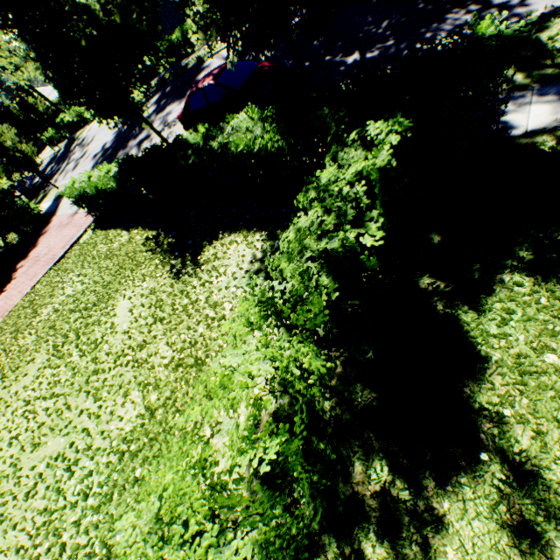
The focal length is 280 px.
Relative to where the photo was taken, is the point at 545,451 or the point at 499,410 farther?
the point at 499,410

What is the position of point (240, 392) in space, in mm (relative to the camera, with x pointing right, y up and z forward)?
(-483, -1365, 3398)

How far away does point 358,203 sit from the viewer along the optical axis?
10.5ft

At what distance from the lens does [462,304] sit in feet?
11.0

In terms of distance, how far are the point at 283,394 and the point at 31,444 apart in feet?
18.5

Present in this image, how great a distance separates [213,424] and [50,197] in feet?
96.0

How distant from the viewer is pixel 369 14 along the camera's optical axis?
9.26 meters

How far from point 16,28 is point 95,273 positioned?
7260 mm

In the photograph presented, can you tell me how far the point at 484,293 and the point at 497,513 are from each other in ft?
7.02

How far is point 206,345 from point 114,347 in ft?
9.75

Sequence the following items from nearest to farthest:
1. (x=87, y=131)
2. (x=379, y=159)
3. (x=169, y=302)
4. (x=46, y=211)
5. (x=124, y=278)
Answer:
(x=379, y=159), (x=169, y=302), (x=124, y=278), (x=46, y=211), (x=87, y=131)

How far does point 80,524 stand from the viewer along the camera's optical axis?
4.14 metres

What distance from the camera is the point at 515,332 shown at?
2967 mm

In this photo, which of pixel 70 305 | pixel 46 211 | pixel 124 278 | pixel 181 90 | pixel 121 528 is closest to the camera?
pixel 121 528

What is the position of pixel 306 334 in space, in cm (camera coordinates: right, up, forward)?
(28, -57, 294)

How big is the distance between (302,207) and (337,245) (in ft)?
3.06

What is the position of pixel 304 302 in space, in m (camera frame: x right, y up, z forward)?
(0.22, -0.21, 2.61)

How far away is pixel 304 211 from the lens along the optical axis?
356 cm

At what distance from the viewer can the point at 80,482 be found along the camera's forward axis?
14.9 feet

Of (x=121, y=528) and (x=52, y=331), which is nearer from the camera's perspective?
(x=121, y=528)

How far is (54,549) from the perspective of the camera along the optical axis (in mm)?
4117

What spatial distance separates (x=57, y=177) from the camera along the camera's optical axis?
94.0 feet
